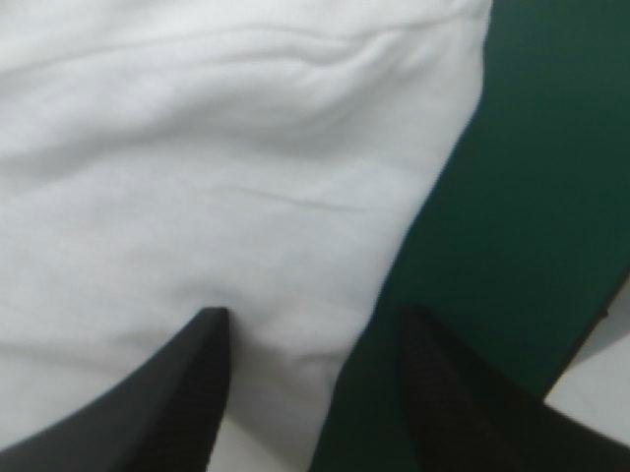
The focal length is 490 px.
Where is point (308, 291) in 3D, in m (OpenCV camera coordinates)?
(-0.001, 0.019, 0.117)

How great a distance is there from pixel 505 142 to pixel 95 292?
10.2cm

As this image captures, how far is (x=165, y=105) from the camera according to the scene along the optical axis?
4.27 inches

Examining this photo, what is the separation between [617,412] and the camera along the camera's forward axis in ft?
0.465

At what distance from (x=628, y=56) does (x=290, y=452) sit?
12.4 cm

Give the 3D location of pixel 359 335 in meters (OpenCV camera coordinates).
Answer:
(0.012, 0.031, 0.121)

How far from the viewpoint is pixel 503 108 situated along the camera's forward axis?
0.360 ft

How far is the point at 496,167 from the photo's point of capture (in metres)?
0.111

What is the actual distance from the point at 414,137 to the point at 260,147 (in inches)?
1.43

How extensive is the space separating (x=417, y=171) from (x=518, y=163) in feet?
0.072

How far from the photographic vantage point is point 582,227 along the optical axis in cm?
11.0

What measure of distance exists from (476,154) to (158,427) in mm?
85

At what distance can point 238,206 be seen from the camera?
4.53 inches

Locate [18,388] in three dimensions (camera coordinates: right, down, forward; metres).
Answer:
(-0.074, 0.045, 0.124)

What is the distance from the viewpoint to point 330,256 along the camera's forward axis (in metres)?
0.116

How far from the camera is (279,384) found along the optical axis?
12.4cm

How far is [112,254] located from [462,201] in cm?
8.4

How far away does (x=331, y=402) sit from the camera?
130mm
